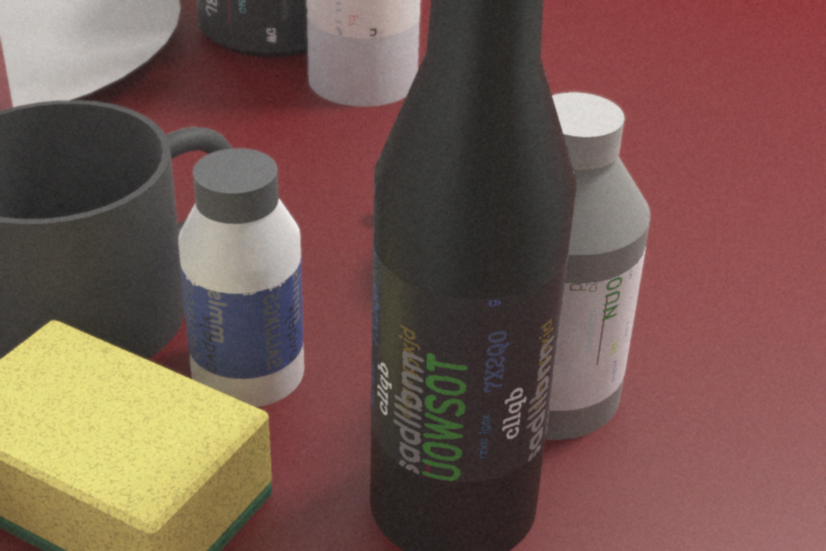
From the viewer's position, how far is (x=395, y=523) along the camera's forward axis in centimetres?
44.2

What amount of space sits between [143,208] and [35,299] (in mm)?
52

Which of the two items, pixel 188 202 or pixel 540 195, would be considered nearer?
pixel 540 195

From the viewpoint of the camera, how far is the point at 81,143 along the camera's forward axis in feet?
1.784

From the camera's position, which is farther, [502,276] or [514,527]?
[514,527]

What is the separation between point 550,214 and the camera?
36.5 centimetres

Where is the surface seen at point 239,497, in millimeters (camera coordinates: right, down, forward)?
(-59, 76, 442)

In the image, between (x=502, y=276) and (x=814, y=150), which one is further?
(x=814, y=150)

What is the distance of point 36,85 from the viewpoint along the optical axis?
0.686 m

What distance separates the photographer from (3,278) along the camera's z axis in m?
0.480

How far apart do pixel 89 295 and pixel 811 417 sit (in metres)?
0.282

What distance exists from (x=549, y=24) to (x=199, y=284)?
378mm

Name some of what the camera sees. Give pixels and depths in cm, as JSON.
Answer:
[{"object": "mug", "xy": [101, 250], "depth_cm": 47.9}]

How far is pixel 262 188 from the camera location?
17.90 inches

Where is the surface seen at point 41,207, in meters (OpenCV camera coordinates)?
(-0.160, -0.029, 0.557)

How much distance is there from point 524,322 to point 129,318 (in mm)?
187

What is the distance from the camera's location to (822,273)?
0.583 meters

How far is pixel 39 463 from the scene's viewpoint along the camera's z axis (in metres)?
0.419
